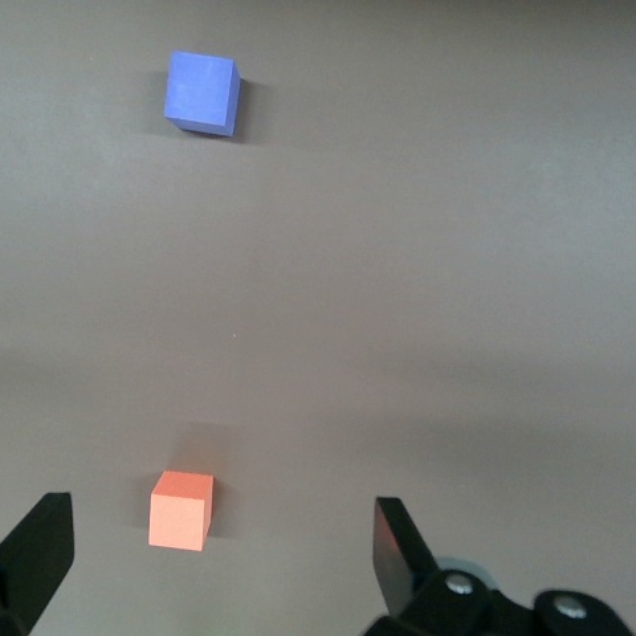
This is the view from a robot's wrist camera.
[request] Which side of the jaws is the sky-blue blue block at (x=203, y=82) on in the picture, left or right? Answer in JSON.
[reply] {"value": "left"}
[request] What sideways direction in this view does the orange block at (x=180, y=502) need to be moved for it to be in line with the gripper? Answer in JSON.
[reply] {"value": "right"}
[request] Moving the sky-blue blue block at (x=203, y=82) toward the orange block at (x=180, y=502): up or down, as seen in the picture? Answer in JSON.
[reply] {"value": "down"}
